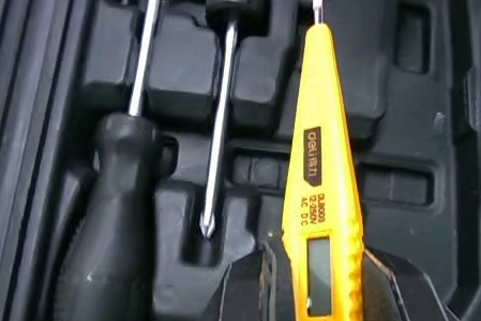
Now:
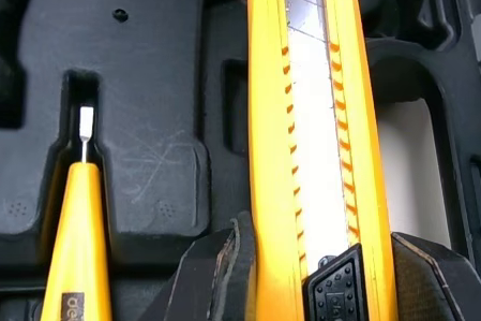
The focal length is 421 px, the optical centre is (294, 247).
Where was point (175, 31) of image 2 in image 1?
out of view
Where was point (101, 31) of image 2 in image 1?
out of view
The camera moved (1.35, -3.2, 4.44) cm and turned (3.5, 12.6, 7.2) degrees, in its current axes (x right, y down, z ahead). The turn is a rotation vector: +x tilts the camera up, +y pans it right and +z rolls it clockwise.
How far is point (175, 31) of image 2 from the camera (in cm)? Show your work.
In image 1: out of view, so can't triangulate
Depth by eye ≈ 10.8 cm
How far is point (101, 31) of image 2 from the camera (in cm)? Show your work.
In image 1: out of view, so can't triangulate
Depth by eye ≈ 10.4 cm
